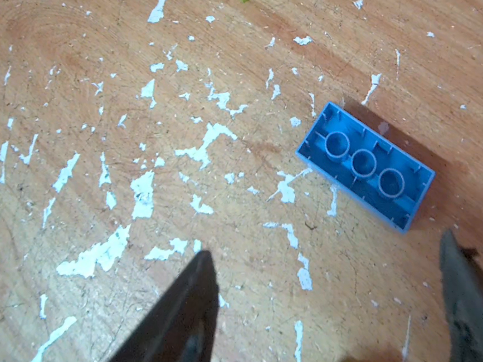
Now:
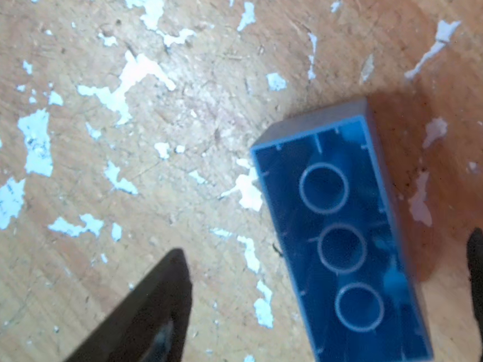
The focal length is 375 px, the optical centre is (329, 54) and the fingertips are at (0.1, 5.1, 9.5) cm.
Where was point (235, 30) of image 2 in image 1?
[270, 99]
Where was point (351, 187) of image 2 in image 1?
[350, 141]
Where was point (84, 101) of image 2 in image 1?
[179, 158]
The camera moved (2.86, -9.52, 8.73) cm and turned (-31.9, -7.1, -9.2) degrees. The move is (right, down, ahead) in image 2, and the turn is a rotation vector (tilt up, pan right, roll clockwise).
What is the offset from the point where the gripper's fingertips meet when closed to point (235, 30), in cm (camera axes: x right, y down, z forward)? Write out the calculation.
Match in image 1: (270, 99)
Lens distortion: small
With the camera's turn undone = (270, 99) rotated by (31.9, 7.1, 9.2) degrees = (326, -127)
Disparity in y = -127 - 30 = -157 px
Pixels from centre = -127 - 54 = -181 px
Depth = (focal length * move down - pixels from centre * move ahead) / disparity = (375 * (-9.52) - (-181) * 8.73) / (-157) = (-3570 - (-1580.13)) / (-157) = -1989.87 / (-157) = 12.7 cm
Right of the camera = (x - centre x) * depth / focal length = (235 - 329) * 12.7 / 375 = -3.2 cm
Down from the camera = (y - centre y) * depth / focal length = (30 - 54) * 12.7 / 375 = -0.8 cm
Offset = (right, down, depth) - fingertips = (-3.2, -0.8, 12.7) - (0.1, 5.1, 9.5) = (-3.3, -5.9, 3.2) cm
Would the fingertips close on that exact spot? no
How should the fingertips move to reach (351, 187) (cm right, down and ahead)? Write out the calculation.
Match in image 1: (350, 141)
Lens distortion: small
With the camera's turn undone = (350, 141) rotated by (31.9, 7.1, 9.2) degrees = (402, -67)
Disparity in y = -67 - 187 = -254 px
Pixels from centre = -67 - 54 = -121 px
Depth = (focal length * move down - pixels from centre * move ahead) / disparity = (375 * (-9.52) - (-121) * 8.73) / (-254) = (-3570 - (-1056.33)) / (-254) = -2513.67 / (-254) = 9.9 cm
Right of the camera ≈ 0.6 cm
Down from the camera ≈ 3.3 cm
Offset = (right, down, depth) - fingertips = (0.6, 3.3, 9.9) - (0.1, 5.1, 9.5) = (0.5, -1.8, 0.4) cm
Would the fingertips close on that exact spot? maybe
